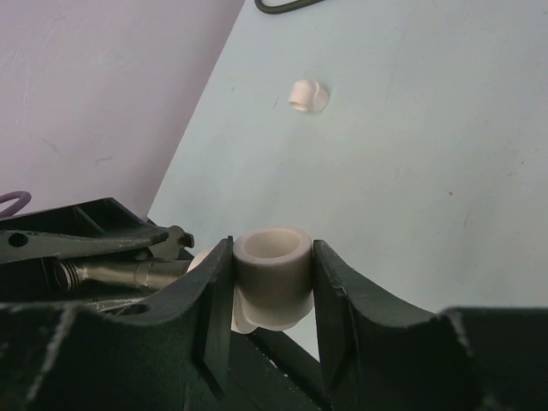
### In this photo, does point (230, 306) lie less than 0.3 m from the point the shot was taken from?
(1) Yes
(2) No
1

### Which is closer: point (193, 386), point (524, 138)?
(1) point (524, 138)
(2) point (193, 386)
2

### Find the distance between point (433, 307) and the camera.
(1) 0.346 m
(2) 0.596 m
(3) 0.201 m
1

